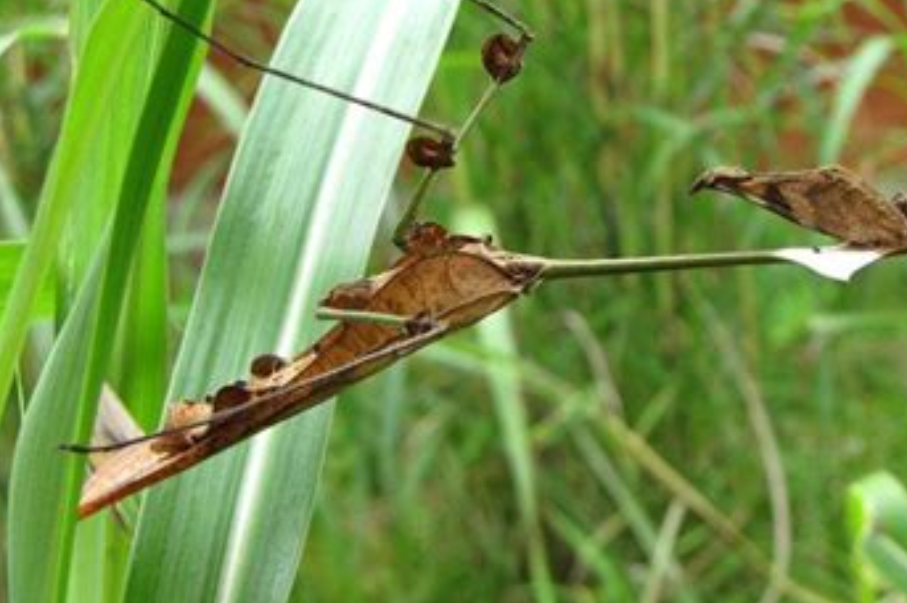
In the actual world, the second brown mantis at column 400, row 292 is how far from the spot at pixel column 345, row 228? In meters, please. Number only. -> 0.044
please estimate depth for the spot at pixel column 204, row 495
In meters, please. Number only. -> 0.304
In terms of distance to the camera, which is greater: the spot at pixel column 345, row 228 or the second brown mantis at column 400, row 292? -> spot at pixel column 345, row 228
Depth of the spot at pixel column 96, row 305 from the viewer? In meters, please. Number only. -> 0.283
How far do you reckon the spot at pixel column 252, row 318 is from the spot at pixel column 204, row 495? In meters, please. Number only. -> 0.022
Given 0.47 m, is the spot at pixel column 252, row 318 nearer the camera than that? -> Yes.
